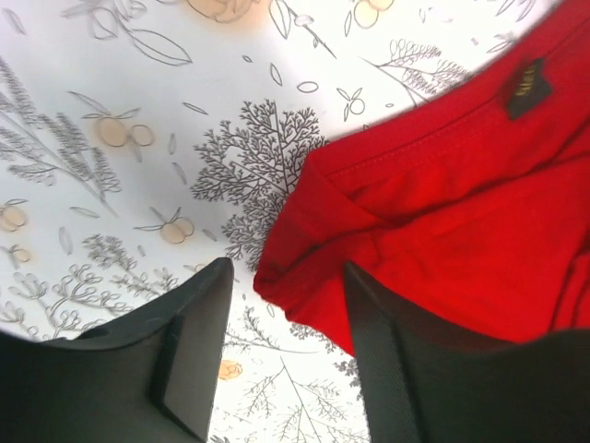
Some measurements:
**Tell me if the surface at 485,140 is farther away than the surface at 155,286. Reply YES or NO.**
NO.

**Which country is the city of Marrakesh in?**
Morocco

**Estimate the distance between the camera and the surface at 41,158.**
I'd say 5.4 inches.

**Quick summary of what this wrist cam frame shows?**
Two black gripper fingers are positioned at a corner of a red piece of fabric lying on a white surface with a printed plant pattern.

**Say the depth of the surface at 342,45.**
The depth is 4.9 inches.

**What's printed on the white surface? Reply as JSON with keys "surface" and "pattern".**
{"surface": "white", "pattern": "botanical print with leafy sprigs and round orange fruit or berries"}

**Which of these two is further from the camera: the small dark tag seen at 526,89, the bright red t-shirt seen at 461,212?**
I think the bright red t-shirt.

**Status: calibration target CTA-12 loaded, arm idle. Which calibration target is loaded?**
CTA-12

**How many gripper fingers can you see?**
Two

